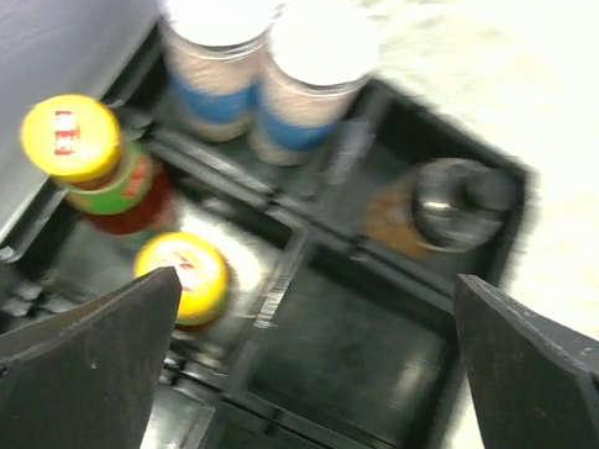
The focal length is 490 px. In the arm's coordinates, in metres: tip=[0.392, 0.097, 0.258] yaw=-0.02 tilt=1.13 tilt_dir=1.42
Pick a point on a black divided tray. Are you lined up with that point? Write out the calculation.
Black divided tray: at (300, 246)
Spot straight below the gripper: (255, 311)
Gap right in the picture ~ 0.026 m
Gap up in the picture ~ 0.042 m
Picture right, in the arm's axes = (cos(yaw), sin(yaw)) = (cos(-0.02), sin(-0.02)) = (1.000, -0.020)
Picture up, in the arm's axes = (-sin(yaw), cos(yaw)) = (0.020, 1.000)
Move = gap right * picture right + gap up * picture up = 0.026 * (1.000, -0.020) + 0.042 * (0.020, 1.000) = (0.027, 0.041) m
New position = tip + move = (0.392, 0.097) + (0.027, 0.041) = (0.419, 0.138) m
Length of the move = sqrt(0.027**2 + 0.041**2) = 0.049 m
Lined up (within 0.02 m)? 0.049 >= 0.02, so no
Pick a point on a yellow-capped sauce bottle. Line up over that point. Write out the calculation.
Yellow-capped sauce bottle: at (78, 142)
Spot straight below the gripper: (255, 311)
Gap right in the picture ~ -0.084 m
Gap up in the picture ~ 0.056 m
Picture right, in the arm's axes = (cos(yaw), sin(yaw)) = (cos(-0.02), sin(-0.02)) = (1.000, -0.020)
Picture up, in the arm's axes = (-sin(yaw), cos(yaw)) = (0.020, 1.000)
Move = gap right * picture right + gap up * picture up = -0.084 * (1.000, -0.020) + 0.056 * (0.020, 1.000) = (-0.083, 0.058) m
New position = tip + move = (0.392, 0.097) + (-0.083, 0.058) = (0.309, 0.155) m
Length of the move = sqrt((-0.083)**2 + 0.058**2) = 0.101 m
Lined up before moving (within 0.02 m)? 0.101 >= 0.02, so no
